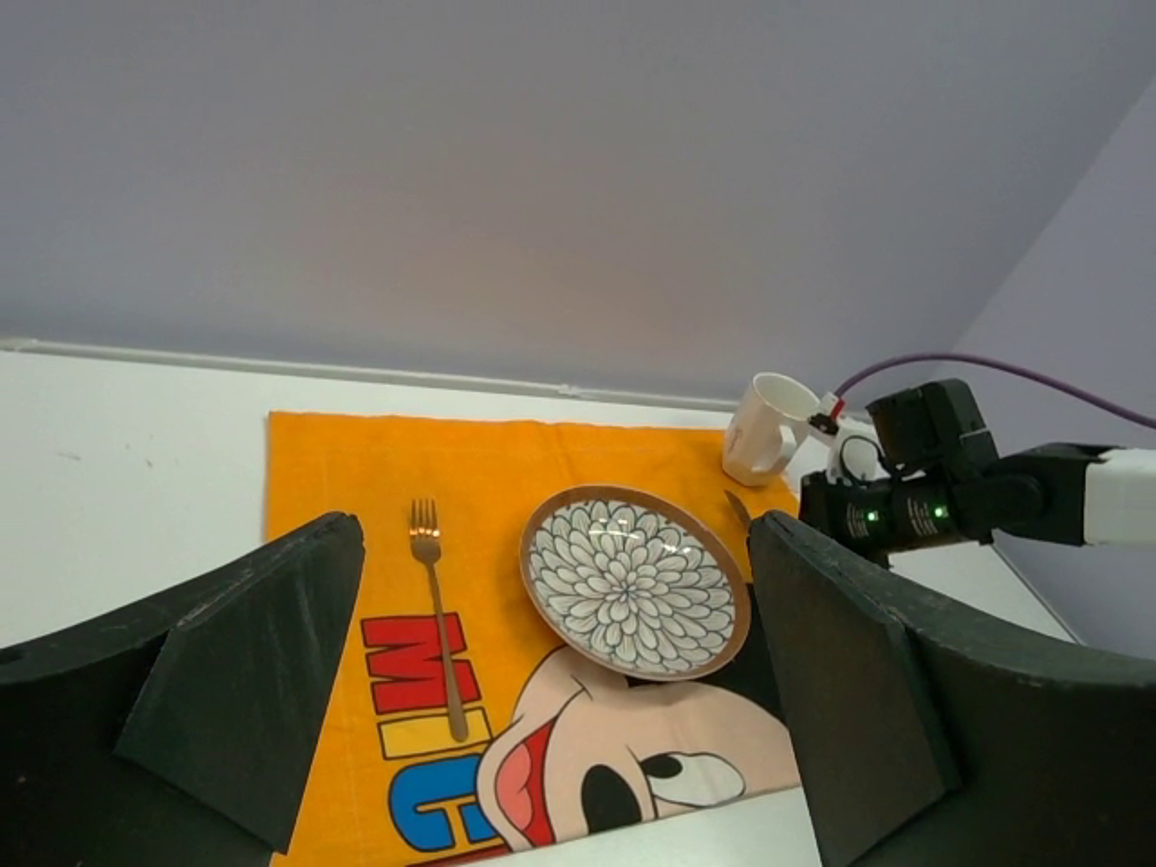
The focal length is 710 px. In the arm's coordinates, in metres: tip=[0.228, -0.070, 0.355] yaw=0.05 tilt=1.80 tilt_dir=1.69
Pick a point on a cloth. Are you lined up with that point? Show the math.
Cloth: pixel (575, 750)
Spot straight below the gripper: below the picture
Gap right in the picture ≈ 0.109 m
Gap up in the picture ≈ 0.153 m
Picture right, in the arm's axes = (cos(yaw), sin(yaw)) = (cos(0.05), sin(0.05)) = (0.999, 0.050)
Picture up, in the arm's axes = (-sin(yaw), cos(yaw)) = (-0.050, 0.999)
Move = gap right * picture right + gap up * picture up = 0.109 * (0.999, 0.050) + 0.153 * (-0.050, 0.999) = (0.101, 0.158) m
New position = tip + move = (0.228, -0.070) + (0.101, 0.158) = (0.329, 0.088) m
Length of the move = sqrt(0.101^2 + 0.158^2) = 0.188 m
Lined up (within 0.02 m)? 0.188 >= 0.02, so no
